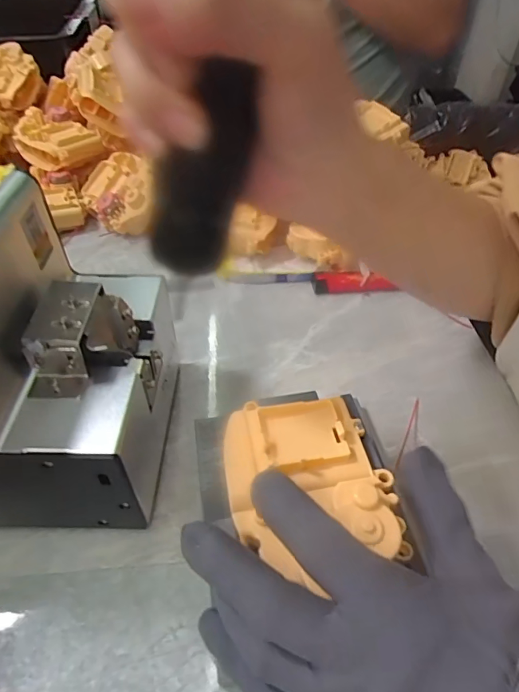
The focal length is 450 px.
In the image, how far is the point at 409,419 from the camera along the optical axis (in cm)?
30.1

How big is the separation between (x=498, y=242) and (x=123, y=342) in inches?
8.33

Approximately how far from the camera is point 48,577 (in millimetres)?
234

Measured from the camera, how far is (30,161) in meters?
0.47

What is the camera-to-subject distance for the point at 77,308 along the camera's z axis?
0.22 metres

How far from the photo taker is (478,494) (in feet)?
0.88

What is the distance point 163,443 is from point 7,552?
0.10 meters

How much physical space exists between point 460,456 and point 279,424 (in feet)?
0.43

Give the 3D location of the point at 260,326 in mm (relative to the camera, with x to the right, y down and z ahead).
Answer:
(1, -15, 361)

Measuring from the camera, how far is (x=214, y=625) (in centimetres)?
19.3

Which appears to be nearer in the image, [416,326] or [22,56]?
[416,326]

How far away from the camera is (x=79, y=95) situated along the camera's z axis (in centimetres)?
45.0

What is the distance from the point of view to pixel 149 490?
0.874ft

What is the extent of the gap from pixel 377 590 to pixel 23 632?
0.17 m

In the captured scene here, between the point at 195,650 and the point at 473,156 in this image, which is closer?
the point at 195,650

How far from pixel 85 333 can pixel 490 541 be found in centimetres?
24.2

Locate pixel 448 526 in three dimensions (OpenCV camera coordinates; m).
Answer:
(0.079, 0.075, 0.188)

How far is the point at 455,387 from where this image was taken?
31.7 centimetres

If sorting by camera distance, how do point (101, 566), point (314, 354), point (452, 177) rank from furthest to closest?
point (452, 177) → point (314, 354) → point (101, 566)

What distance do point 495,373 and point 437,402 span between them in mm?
55

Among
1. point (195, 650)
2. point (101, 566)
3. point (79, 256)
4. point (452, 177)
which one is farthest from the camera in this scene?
point (452, 177)

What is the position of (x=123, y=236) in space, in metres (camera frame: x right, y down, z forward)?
(-0.135, -0.108, 0.445)

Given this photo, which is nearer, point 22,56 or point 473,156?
point 22,56
